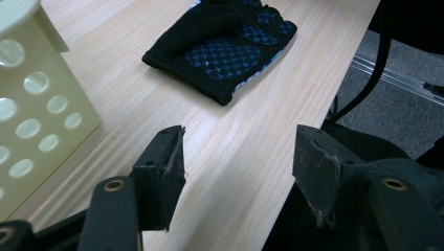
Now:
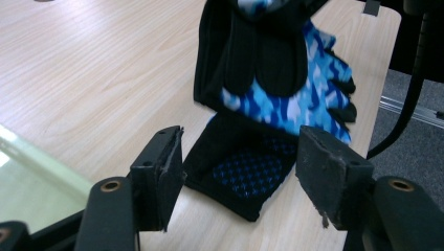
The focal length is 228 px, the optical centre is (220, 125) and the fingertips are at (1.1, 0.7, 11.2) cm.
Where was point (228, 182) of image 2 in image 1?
[201, 65]
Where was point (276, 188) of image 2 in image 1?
[253, 75]
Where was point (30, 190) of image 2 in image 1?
out of view
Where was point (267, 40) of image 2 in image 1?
out of view
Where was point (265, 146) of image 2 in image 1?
[245, 38]
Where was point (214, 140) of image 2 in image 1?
[189, 24]
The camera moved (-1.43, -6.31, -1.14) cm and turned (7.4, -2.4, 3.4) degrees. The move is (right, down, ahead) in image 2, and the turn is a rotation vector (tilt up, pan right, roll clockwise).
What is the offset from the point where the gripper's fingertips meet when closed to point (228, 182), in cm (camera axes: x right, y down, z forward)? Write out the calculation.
Match in image 1: (201, 65)
Lens distortion: small
Without the rotation = (201, 65) rotated by (-7.4, 2.4, -3.4) degrees = (208, 97)
Parallax in y = 97 - 182 = -85 px
Pixels from centre = 97 - 125 = -28 px
Depth = (focal length * move down - pixels from centre * move ahead) / parallax = (228 * (-6.31) - (-28) * (-1.14)) / (-85) = (-1438.68 - 31.92) / (-85) = -1470.6 / (-85) = 17.3 cm
Right of the camera = (x - centre x) * depth / focal length = (228 - 220) * 17.3 / 228 = 0.6 cm
Down from the camera = (y - centre y) * depth / focal length = (182 - 125) * 17.3 / 228 = 4.3 cm
Offset = (right, down, depth) - fingertips = (0.6, 4.3, 17.3) - (1.1, 0.7, 11.2) = (-0.5, 3.6, 6.1) cm
If I closed now, would that point be between the fingertips? no
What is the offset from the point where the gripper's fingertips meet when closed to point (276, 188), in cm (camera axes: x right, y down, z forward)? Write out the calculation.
Match in image 1: (253, 75)
Lens distortion: small
Without the rotation = (253, 75) rotated by (-7.4, 2.4, -3.4) degrees = (260, 103)
Parallax in y = 103 - 188 = -85 px
Pixels from centre = 103 - 125 = -22 px
Depth = (focal length * move down - pixels from centre * move ahead) / parallax = (228 * (-6.31) - (-22) * (-1.14)) / (-85) = (-1438.68 - 25.08) / (-85) = -1463.76 / (-85) = 17.2 cm
Right of the camera = (x - centre x) * depth / focal length = (276 - 220) * 17.2 / 228 = 4.2 cm
Down from the camera = (y - centre y) * depth / focal length = (188 - 125) * 17.2 / 228 = 4.8 cm
Offset = (right, down, depth) - fingertips = (4.2, 4.8, 17.2) - (1.1, 0.7, 11.2) = (3.1, 4.1, 6.0) cm
If I closed now, would that point be between the fingertips? no
